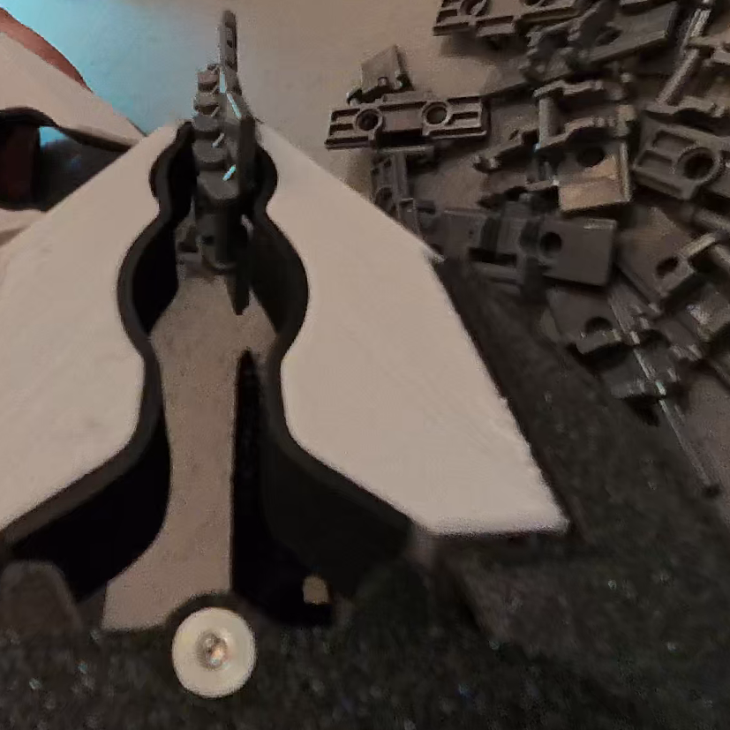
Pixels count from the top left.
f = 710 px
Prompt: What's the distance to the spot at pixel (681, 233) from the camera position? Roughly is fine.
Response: 13 cm

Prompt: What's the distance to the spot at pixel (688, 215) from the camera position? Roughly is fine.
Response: 13 cm

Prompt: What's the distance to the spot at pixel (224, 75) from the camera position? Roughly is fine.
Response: 12 cm

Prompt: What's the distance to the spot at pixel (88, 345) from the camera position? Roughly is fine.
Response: 8 cm

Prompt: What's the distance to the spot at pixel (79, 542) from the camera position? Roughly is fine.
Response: 7 cm

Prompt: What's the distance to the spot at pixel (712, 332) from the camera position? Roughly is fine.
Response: 12 cm

